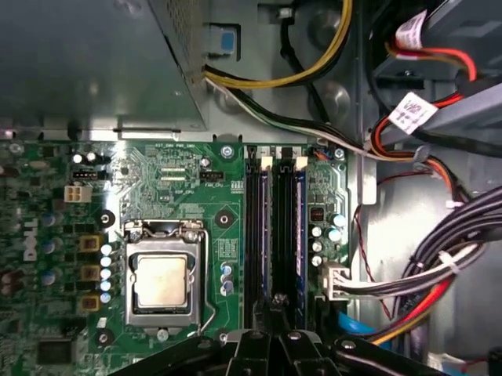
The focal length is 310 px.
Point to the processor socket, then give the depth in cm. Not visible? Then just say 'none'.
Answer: (x=161, y=280), 19.0 cm
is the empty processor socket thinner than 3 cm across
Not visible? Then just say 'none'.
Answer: none
